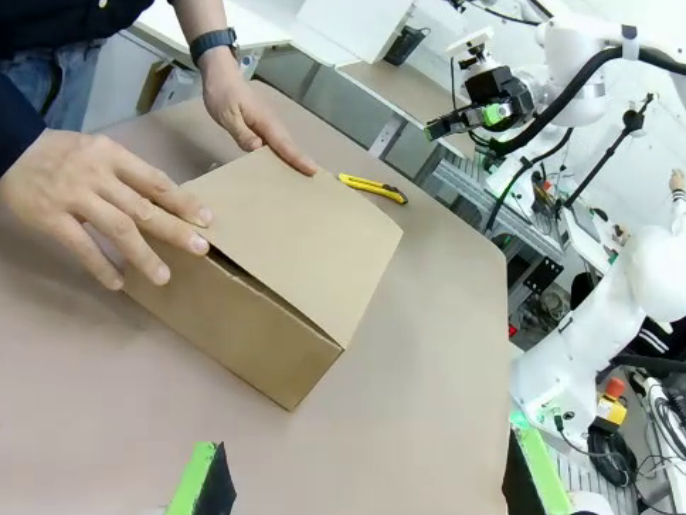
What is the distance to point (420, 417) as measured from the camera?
490mm

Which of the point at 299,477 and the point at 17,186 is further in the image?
the point at 299,477

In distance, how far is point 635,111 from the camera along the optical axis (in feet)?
6.072

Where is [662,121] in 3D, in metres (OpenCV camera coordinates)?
(2.047, -0.900, 2.786)

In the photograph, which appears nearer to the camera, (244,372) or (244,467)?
(244,467)

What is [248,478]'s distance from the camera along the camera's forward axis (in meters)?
0.342

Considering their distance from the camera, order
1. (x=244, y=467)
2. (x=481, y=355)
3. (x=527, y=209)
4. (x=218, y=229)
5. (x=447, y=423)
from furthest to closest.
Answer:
(x=527, y=209) > (x=481, y=355) > (x=447, y=423) > (x=218, y=229) > (x=244, y=467)

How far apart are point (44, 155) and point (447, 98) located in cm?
235.3

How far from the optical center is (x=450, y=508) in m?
0.418

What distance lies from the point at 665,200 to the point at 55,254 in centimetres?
358.0

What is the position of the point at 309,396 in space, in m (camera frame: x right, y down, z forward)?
(-0.029, 0.121, 0.436)

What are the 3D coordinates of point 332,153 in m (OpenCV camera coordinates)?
(-0.018, -0.176, 0.864)

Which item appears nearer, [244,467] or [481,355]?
[244,467]

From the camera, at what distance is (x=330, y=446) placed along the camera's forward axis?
15.95 inches

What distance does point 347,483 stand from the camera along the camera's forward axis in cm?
38.6

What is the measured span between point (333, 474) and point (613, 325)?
0.588 metres

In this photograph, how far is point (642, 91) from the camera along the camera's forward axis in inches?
107.77

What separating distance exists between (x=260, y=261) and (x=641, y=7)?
3.213m

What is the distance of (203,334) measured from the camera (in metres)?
0.399

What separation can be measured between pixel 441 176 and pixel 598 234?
90.5 cm

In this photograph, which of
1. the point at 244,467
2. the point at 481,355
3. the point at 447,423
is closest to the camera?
the point at 244,467

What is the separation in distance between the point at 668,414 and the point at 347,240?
93.3 cm

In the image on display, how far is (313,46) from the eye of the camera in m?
1.866
